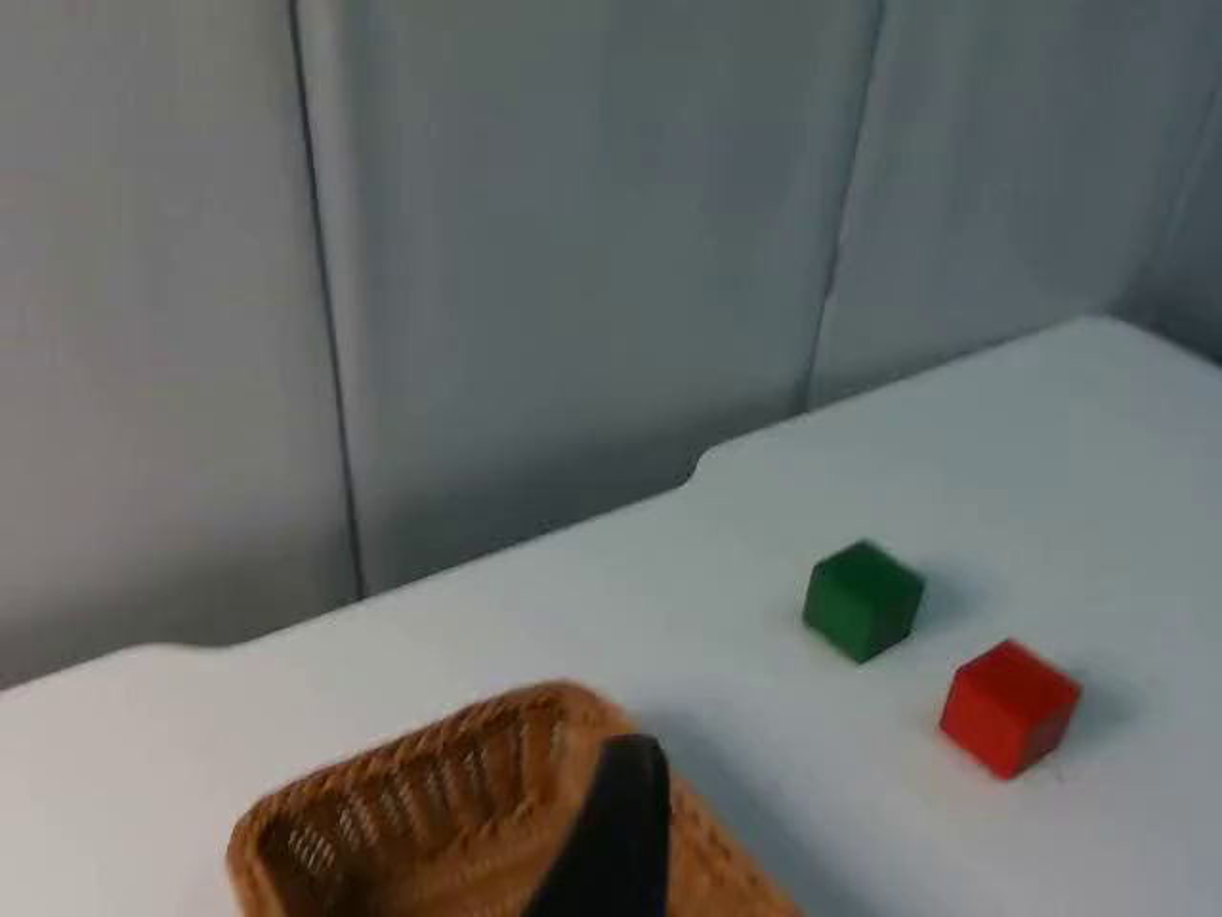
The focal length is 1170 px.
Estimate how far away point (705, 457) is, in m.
0.920
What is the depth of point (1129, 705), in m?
0.719
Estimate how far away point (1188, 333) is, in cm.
121.8
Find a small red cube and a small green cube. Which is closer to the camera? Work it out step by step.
Small red cube: at (1009, 705), depth ≈ 64.6 cm
Small green cube: at (862, 600), depth ≈ 71.5 cm
Comparison: 64.6 < 71.5
Answer: small red cube
